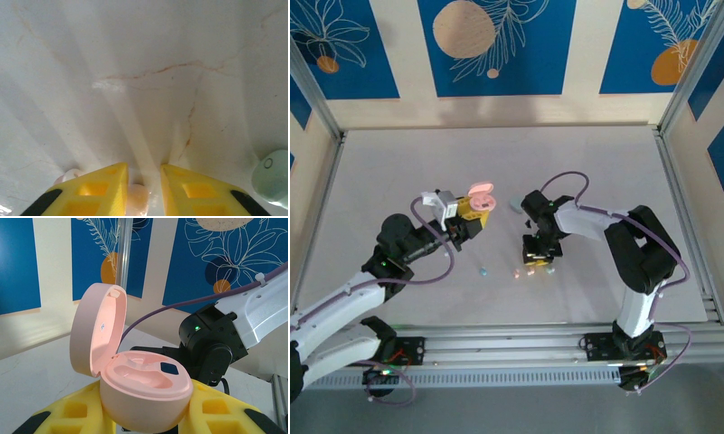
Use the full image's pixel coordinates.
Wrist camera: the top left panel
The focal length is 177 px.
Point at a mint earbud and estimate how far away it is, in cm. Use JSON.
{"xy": [272, 177], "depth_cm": 6.2}
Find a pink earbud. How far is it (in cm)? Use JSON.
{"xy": [137, 198], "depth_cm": 9.3}
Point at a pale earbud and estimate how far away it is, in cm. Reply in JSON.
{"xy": [72, 173], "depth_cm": 10.9}
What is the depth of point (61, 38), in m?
0.067
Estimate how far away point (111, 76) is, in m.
0.069
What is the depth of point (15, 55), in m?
0.078
